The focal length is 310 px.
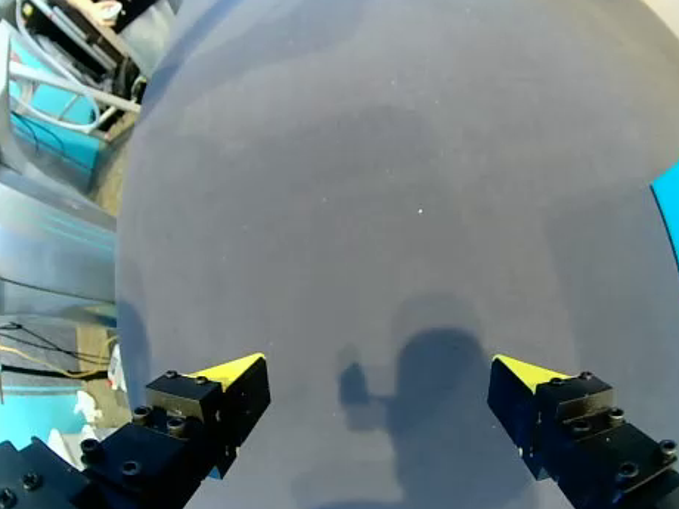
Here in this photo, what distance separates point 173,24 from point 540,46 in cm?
76.0

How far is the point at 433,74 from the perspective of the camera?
0.275 meters

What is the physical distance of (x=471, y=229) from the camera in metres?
0.233

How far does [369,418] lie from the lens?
226 mm

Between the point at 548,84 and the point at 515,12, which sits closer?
the point at 548,84

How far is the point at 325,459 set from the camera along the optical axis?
22.8 centimetres

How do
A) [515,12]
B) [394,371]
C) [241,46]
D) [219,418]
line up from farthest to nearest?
[241,46]
[515,12]
[394,371]
[219,418]

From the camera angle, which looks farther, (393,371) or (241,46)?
(241,46)

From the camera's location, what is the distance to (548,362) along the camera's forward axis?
192 millimetres

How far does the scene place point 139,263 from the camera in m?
0.339

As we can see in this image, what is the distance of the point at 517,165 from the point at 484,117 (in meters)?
0.059

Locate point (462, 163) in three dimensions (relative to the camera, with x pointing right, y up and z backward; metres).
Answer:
(0.106, 0.080, -0.247)

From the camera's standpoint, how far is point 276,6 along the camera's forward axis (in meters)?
0.389

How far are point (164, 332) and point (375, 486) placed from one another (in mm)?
267

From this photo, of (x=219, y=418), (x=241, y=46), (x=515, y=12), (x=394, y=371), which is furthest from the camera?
(x=241, y=46)

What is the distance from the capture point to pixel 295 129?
12.04 inches

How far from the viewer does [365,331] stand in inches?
9.54

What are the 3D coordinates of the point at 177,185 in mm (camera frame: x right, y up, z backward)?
(-203, 84, -343)

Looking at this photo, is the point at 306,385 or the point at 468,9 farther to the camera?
the point at 468,9

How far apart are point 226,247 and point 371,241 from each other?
147mm

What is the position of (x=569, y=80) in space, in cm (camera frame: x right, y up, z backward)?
(24.3, 19.2, -22.9)

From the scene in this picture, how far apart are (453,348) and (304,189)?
0.627 feet

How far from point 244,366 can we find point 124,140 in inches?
94.09
